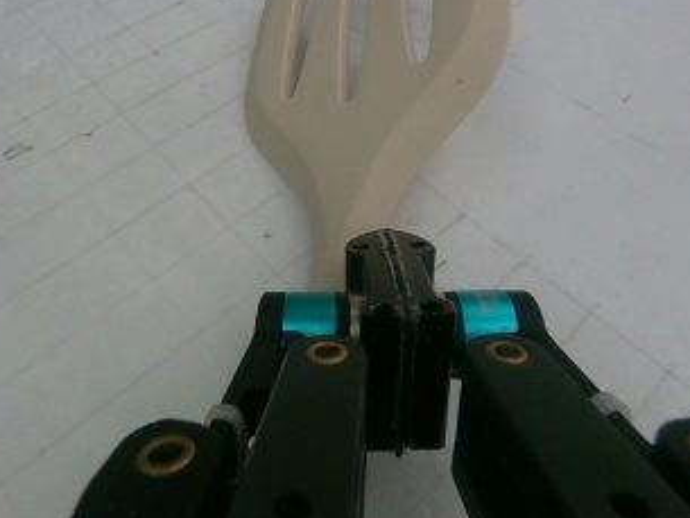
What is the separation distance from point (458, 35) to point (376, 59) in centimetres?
2.1

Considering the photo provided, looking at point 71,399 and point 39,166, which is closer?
point 71,399

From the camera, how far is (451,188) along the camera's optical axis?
0.136m

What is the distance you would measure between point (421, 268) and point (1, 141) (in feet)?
0.453

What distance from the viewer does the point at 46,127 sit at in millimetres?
149

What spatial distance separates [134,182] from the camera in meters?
0.137

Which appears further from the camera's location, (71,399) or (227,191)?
(227,191)

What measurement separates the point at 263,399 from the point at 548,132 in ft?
0.394

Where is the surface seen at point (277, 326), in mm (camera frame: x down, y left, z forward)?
(11, 11, 78)

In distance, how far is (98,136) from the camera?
14.7 cm

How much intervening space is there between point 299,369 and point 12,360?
0.084 metres

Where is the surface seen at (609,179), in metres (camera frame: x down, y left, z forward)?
(-0.022, -0.074, 0.138)

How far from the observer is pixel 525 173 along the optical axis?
0.139m

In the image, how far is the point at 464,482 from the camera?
2.89 inches

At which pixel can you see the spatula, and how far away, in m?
(387, 89), 0.115 m

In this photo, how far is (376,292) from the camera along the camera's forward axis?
0.079m

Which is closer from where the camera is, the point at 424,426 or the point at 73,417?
the point at 424,426

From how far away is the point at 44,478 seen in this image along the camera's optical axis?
0.097 meters
